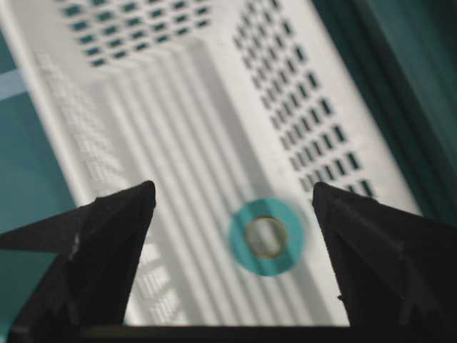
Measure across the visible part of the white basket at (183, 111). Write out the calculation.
Physical size ≈ 13.8 cm
Edges: (77, 202), (354, 84)
Apparent size = sqrt((354 - 77)^2 + (202 - 84)^2) = 301 px
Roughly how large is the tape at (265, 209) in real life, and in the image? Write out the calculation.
Physical size ≈ 5.2 cm
Edges: (253, 201), (280, 273)
Apparent size = sqrt((280 - 253)^2 + (273 - 201)^2) = 77 px
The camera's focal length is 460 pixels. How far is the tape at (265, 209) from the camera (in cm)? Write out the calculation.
Distance = focal length * physical size / apparent size = 460 * 5.2 / 77 = 31.1 cm
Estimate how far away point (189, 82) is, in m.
0.340
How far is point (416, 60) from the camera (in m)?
0.329
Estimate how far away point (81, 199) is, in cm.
20.3
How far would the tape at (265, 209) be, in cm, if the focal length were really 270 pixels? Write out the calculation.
Distance = focal length * physical size / apparent size = 270 * 5.2 / 77 = 18.2 cm
